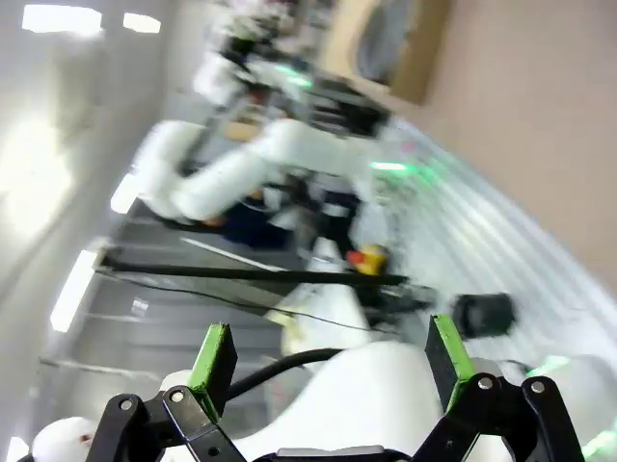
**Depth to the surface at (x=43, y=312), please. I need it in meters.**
2.152m.

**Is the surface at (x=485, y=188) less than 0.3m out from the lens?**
no

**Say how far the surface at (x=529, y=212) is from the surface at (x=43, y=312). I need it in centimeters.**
Looks like 300.6cm.

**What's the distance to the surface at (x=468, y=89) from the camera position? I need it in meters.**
The camera is 0.491m from the surface at (x=468, y=89).

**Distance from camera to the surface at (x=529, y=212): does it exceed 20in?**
no

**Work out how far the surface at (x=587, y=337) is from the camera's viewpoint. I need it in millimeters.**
Around 373mm.

